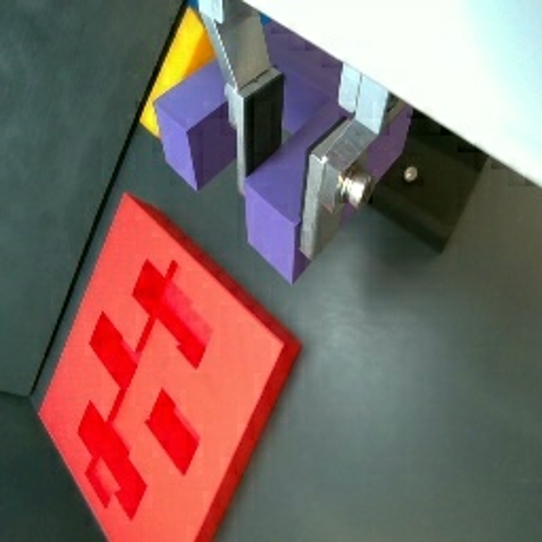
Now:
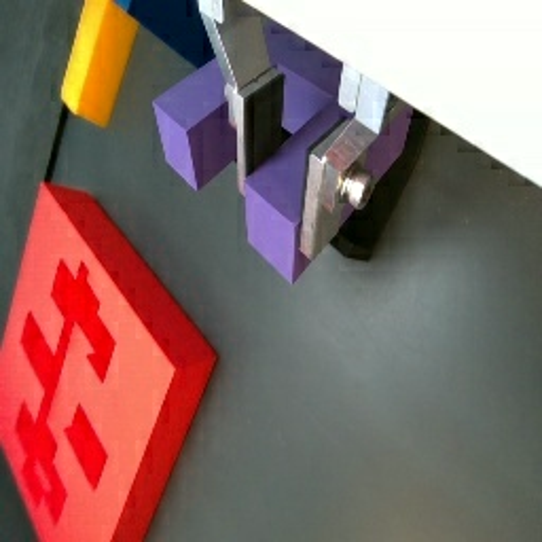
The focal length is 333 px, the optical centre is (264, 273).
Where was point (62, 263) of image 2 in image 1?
[148, 262]
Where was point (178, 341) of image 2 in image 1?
[273, 326]
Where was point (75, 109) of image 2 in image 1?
[157, 129]
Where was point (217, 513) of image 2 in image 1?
[300, 492]
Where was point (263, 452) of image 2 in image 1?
[350, 425]
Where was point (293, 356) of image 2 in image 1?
[378, 336]
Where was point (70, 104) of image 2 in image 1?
[152, 126]
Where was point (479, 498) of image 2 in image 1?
out of view
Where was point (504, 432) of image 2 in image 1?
out of view
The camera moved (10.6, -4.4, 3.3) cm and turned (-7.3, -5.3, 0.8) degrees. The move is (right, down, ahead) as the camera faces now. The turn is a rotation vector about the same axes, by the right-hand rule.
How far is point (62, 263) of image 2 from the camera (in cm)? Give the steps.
In image 1: (148, 262)
Lens distortion: small
Corrected for the turn = (148, 262) rotated by (7.3, 5.3, -0.8) degrees = (180, 221)
Parallax in x = 180 - 62 = 118 px
Pixels from centre = 180 - 264 = -84 px
Depth = (focal length * move right - pixels from centre * move ahead) / parallax = (333 * 10.6 - (-84) * 3.3) / 118 = (3529.8 - (-277.2)) / 118 = 3807 / 118 = 32.3 cm
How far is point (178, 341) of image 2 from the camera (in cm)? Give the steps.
In image 1: (273, 326)
Lens distortion: small, but non-square pixels can throw off triangulation
Depth ≈ 26.9 cm
